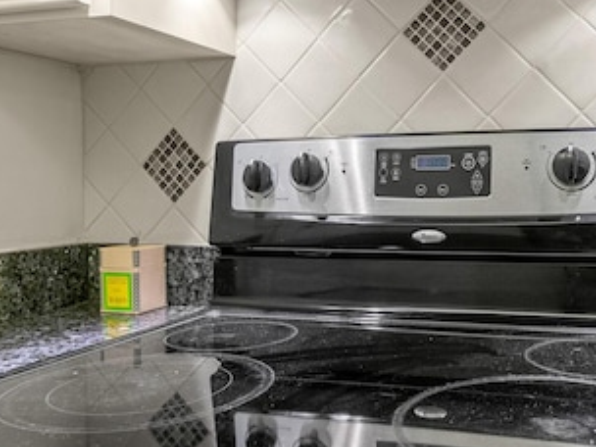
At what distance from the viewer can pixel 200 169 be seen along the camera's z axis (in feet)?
4.66

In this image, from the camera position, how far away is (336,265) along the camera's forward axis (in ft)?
3.95

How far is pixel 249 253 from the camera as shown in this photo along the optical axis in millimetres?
1298

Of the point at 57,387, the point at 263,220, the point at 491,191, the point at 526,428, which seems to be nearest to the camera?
the point at 526,428

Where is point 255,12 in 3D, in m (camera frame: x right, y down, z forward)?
(-0.08, -0.42, 1.37)

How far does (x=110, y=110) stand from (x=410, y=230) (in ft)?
2.43

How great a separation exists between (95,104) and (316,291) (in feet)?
2.20

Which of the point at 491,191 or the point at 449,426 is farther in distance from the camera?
the point at 491,191

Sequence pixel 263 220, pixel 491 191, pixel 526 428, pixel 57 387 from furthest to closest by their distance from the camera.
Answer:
pixel 263 220 > pixel 491 191 > pixel 57 387 > pixel 526 428

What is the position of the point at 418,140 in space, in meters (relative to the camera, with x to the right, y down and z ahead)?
(0.20, -0.14, 1.14)

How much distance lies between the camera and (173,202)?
1451 mm

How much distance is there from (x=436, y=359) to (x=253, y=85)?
2.32 feet

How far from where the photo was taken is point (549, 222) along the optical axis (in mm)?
1013

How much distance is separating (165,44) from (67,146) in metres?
0.37

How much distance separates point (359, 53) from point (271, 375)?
0.65m

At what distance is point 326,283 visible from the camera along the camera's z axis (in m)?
1.21

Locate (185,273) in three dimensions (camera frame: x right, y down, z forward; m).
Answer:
(-0.21, 0.10, 1.44)

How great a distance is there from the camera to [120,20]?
1113 millimetres

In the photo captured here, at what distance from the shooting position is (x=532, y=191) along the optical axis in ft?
3.39

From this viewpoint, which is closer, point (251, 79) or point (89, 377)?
point (89, 377)

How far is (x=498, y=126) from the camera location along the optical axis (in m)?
1.15

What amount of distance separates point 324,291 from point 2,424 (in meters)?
0.58

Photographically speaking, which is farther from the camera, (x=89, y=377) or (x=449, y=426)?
(x=89, y=377)
